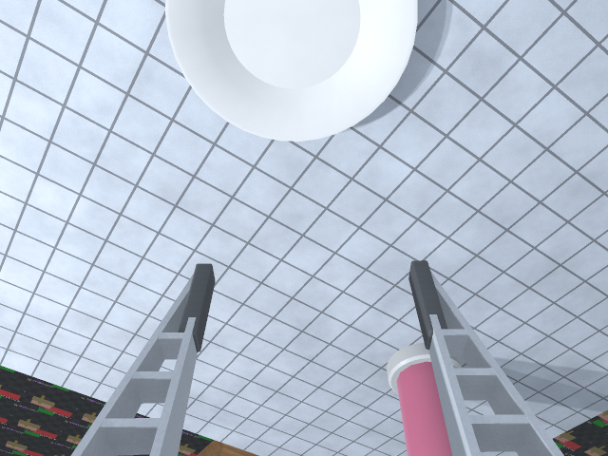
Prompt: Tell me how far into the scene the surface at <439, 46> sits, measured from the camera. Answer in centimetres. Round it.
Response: 36 cm.

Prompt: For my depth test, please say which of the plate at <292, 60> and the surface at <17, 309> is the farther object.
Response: The surface at <17, 309>.

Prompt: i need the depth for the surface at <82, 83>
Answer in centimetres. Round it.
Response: 39 cm.

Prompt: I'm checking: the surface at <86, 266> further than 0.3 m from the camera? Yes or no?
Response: Yes.

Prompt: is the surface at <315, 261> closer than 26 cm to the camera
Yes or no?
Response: No.

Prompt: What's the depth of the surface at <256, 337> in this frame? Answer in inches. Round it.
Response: 22 in.

